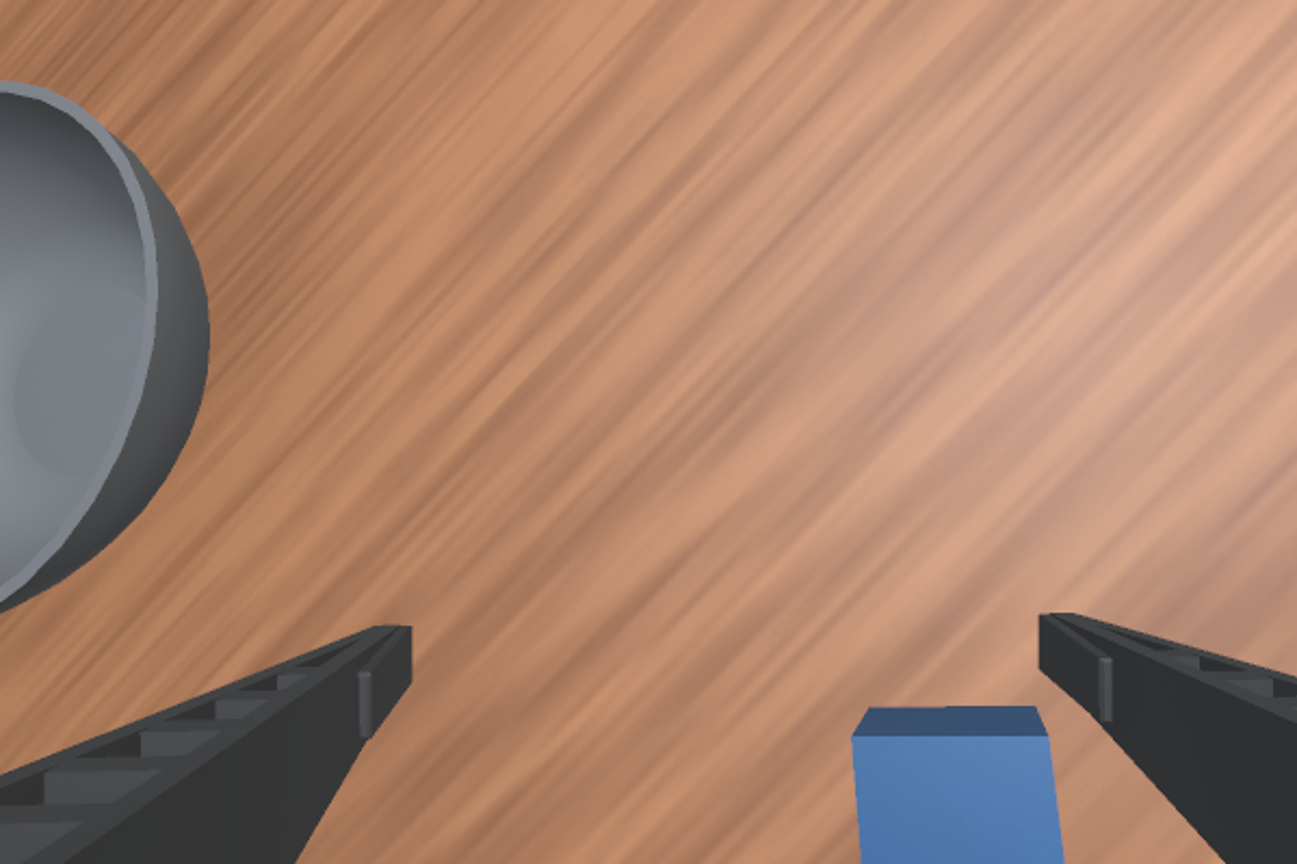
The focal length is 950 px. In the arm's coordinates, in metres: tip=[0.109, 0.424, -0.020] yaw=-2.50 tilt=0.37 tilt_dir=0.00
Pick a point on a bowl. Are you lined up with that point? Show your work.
Bowl: pixel (85, 338)
Spot straight below the gripper: (790, 621)
Offset right in the image ~ -0.192 m
Offset up in the image ~ 0.074 m
Image right, in the arm's axes = (cos(yaw), sin(yaw)) = (cos(-2.50), sin(-2.50)) = (-0.801, -0.598)
Image up, in the arm's axes = (-sin(yaw), cos(yaw)) = (0.598, -0.801)
Move = offset right * image right + offset up * image up = -0.192 * (-0.801, -0.598) + 0.074 * (0.598, -0.801) = (0.198, 0.056) m
New position = tip + move = (0.109, 0.424) + (0.198, 0.056) = (0.307, 0.480) m
Distance to move = sqrt(0.198**2 + 0.056**2) = 0.206 m
Lined up (within 0.02 m)? 0.206 >= 0.02, so no
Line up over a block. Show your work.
Block: pixel (955, 787)
Spot straight below the gripper: (790, 621)
Offset right in the image ~ 0.031 m
Offset up in the image ~ -0.023 m
Image right, in the arm's axes = (cos(yaw), sin(yaw)) = (cos(-2.50), sin(-2.50)) = (-0.801, -0.598)
Image up, in the arm's axes = (-sin(yaw), cos(yaw)) = (0.598, -0.801)
Move = offset right * image right + offset up * image up = 0.031 * (-0.801, -0.598) + (-0.023) * (0.598, -0.801) = (-0.039, 0.000) m
New position = tip + move = (0.109, 0.424) + (-0.039, 0.000) = (0.070, 0.424) m
Distance to move = sqrt((-0.039)**2 + 0.000**2) = 0.039 m
Lined up before the move (within 0.02 m)? 0.039 >= 0.02, so no
